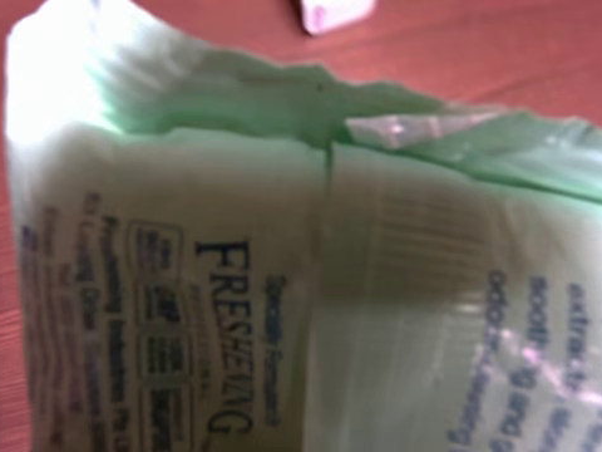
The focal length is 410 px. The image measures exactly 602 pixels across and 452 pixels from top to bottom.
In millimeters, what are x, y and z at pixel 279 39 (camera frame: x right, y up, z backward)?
(-25, 221, -486)

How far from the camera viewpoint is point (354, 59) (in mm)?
485

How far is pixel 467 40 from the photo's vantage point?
494 millimetres

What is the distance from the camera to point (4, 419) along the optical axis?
417 mm

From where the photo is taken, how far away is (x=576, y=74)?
0.493 meters

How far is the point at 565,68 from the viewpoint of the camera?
493 millimetres

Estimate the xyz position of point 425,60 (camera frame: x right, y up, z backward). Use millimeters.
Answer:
(153, 201, -488)

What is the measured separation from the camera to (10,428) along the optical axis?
1.365 feet

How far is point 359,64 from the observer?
0.485 meters

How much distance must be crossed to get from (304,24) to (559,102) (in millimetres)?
331

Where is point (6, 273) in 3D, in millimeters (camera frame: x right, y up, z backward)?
(-305, -49, -438)

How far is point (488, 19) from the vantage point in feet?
1.639

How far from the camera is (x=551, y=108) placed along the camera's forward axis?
0.485 meters

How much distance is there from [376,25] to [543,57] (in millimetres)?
216
